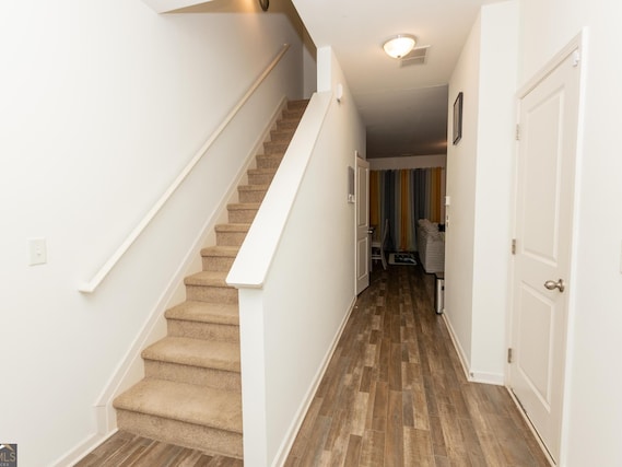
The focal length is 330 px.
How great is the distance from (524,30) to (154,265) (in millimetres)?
2793

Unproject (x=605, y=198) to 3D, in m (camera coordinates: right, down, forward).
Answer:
(1.10, -0.13, 1.29)

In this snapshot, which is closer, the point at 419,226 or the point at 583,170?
the point at 583,170

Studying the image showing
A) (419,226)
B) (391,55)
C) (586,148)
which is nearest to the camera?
(586,148)

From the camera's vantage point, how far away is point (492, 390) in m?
2.28

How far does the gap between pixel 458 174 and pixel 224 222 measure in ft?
7.13

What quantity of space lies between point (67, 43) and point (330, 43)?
75.5 inches

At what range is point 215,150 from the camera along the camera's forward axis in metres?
2.94

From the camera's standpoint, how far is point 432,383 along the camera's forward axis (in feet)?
7.82

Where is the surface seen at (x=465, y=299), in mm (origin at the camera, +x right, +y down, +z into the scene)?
(1217, 520, 2662)

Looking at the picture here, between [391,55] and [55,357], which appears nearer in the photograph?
[55,357]

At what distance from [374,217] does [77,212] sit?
8.07 meters

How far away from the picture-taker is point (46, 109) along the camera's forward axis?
1.47m

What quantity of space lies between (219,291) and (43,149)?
1374 millimetres

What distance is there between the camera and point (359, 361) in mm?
2712

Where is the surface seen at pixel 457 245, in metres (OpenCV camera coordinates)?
(1.31, 0.11, 3.01)

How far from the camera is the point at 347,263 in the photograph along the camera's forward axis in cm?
375

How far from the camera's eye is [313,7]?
2.24 m

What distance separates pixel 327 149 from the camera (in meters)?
2.75

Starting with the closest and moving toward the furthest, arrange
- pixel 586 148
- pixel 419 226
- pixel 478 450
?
pixel 586 148, pixel 478 450, pixel 419 226

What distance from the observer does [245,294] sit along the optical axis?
1396mm

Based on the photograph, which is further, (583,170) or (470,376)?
(470,376)

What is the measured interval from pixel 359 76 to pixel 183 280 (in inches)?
105
